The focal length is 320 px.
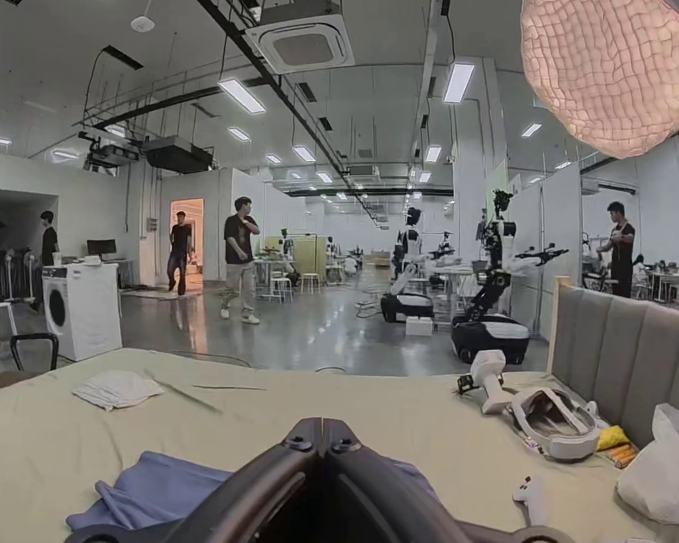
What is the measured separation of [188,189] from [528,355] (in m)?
7.855

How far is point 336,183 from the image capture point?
325.21 inches

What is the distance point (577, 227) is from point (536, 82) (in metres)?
1.682

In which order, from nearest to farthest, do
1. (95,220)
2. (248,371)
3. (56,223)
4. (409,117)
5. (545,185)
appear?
(248,371)
(545,185)
(56,223)
(95,220)
(409,117)

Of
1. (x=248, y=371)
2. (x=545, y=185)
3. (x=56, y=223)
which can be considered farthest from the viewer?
(x=56, y=223)

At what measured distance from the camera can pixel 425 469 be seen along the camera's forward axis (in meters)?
0.596

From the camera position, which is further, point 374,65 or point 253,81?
point 374,65

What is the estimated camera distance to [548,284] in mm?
2966

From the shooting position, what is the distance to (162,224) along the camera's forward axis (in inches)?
290.02

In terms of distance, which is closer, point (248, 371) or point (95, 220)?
point (248, 371)

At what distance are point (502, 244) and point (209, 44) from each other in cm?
619.5

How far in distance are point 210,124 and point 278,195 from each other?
2.772 m

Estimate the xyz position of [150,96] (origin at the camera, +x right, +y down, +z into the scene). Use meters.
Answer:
(-4.581, -4.354, 6.176)

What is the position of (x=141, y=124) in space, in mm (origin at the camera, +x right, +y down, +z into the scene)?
(-4925, -3756, 6487)

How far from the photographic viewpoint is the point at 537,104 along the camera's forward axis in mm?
6111

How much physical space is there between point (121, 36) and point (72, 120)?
119.88 inches

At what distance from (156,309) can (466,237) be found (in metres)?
5.807

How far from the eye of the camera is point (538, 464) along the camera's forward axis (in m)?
0.552

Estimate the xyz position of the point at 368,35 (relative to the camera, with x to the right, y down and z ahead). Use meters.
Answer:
(0.604, -4.508, 5.027)

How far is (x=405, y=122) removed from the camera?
8.243 meters

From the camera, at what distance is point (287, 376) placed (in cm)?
114.2

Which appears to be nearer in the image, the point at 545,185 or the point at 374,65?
the point at 545,185

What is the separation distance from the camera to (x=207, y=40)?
473.0cm
